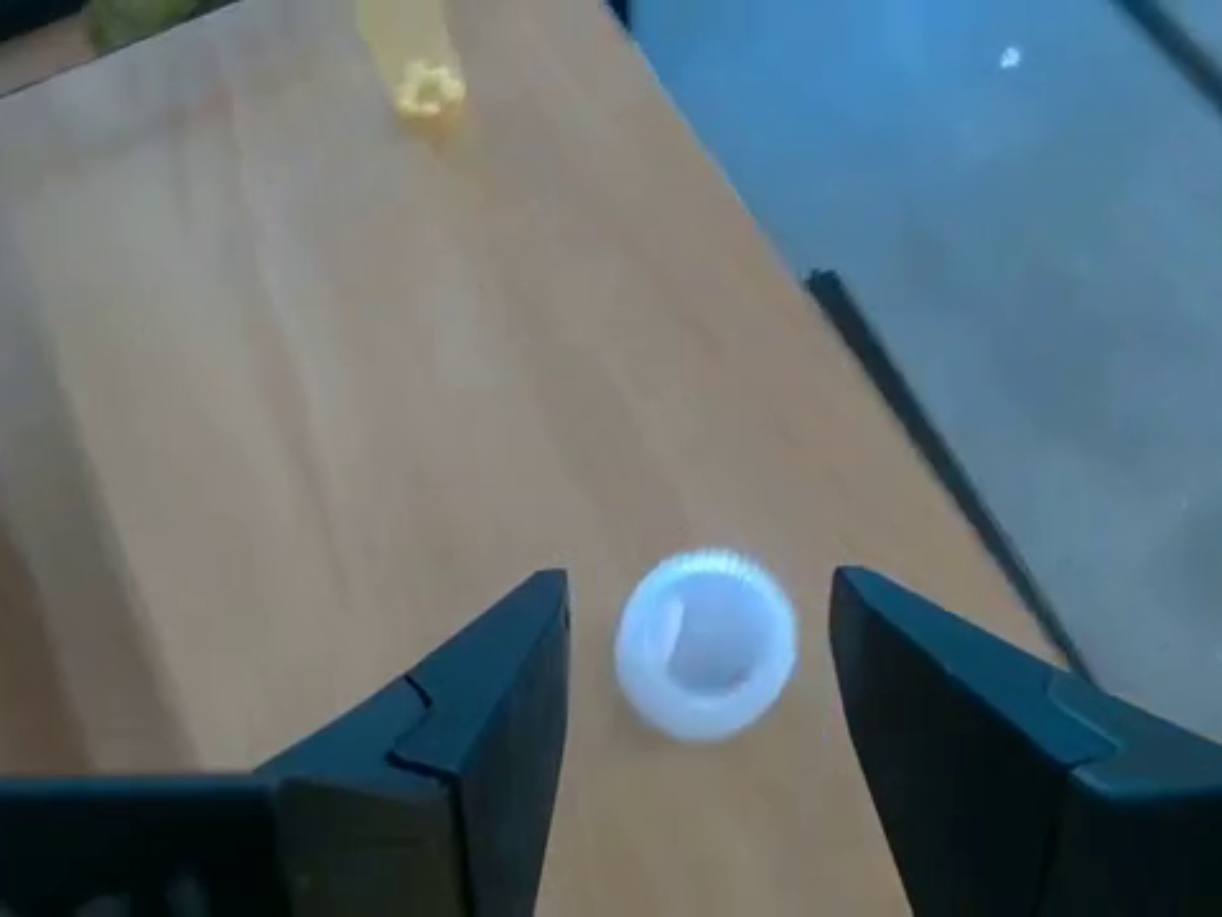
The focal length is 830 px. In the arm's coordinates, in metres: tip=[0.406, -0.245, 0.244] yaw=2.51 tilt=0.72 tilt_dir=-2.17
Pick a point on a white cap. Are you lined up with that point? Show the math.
White cap: at (706, 640)
Spot straight below the gripper: (701, 641)
Error right in the image ≈ 0.000 m
Error up in the image ≈ 0.000 m
Image right, in the arm's axes = (cos(yaw), sin(yaw)) = (cos(2.51), sin(2.51)) = (-0.807, 0.590)
Image up, in the arm's axes = (-sin(yaw), cos(yaw)) = (-0.590, -0.807)
Move = error right * image right + error up * image up = 0.000 * (-0.807, 0.590) + 0.000 * (-0.590, -0.807) = (0.000, 0.000) m
New position = tip + move = (0.406, -0.245) + (0.000, 0.000) = (0.406, -0.245) m
Distance to move = sqrt(0.000^2 + 0.000^2) = 0.000 m
Lined up (within 0.02 m)? 0.000 < 0.02, so yes
